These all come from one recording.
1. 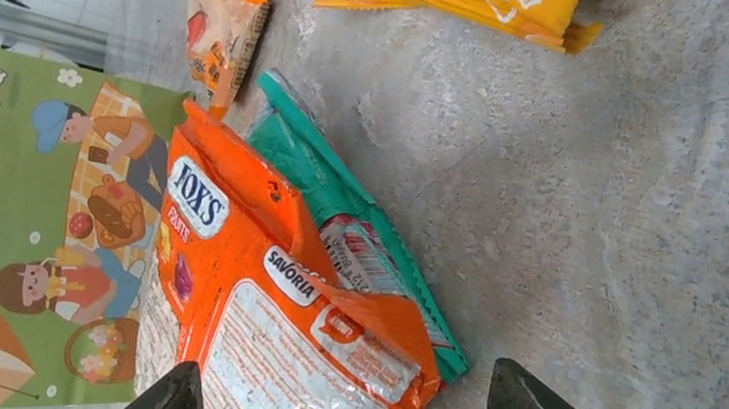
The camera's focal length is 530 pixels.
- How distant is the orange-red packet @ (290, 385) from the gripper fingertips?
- 3.9 centimetres
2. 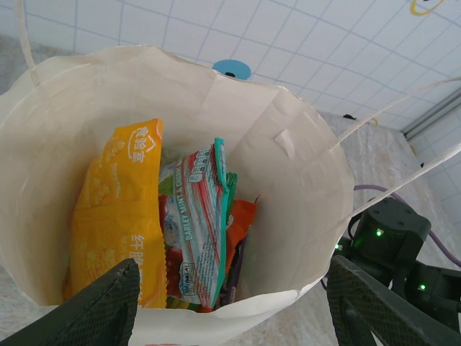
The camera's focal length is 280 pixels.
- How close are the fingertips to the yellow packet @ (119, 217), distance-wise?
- 11.4 centimetres
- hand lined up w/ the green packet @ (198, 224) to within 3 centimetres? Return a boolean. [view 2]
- False
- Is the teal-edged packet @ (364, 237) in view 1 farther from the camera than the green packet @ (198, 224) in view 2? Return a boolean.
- False
